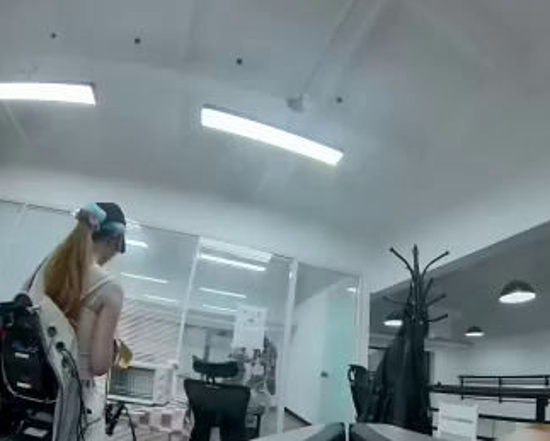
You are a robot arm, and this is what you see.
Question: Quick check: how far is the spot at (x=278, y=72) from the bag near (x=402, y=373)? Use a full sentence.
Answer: Measured point to point, the spot at (x=278, y=72) and the bag near (x=402, y=373) are 2.75m apart.

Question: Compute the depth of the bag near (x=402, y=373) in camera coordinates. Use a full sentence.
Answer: From the lens, the bag near (x=402, y=373) is about 0.77m away.

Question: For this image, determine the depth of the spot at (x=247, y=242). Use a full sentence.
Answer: The spot at (x=247, y=242) appears at a camera distance of 3.04m.

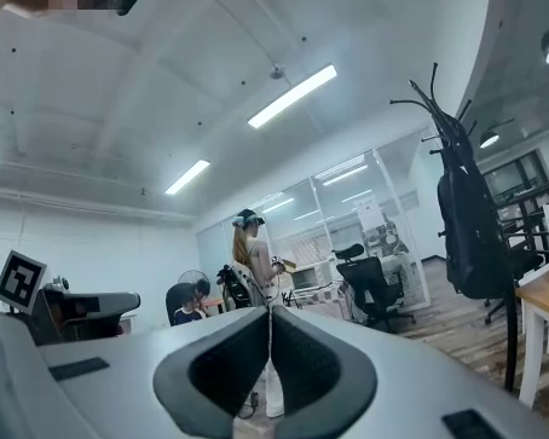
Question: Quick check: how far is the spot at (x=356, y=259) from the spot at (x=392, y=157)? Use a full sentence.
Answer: Measured point to point, the spot at (x=356, y=259) and the spot at (x=392, y=157) are 1.71m apart.

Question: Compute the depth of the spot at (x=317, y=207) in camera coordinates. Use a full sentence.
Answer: From the lens, the spot at (x=317, y=207) is about 2.86m away.

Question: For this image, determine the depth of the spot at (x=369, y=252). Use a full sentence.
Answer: The spot at (x=369, y=252) appears at a camera distance of 2.37m.

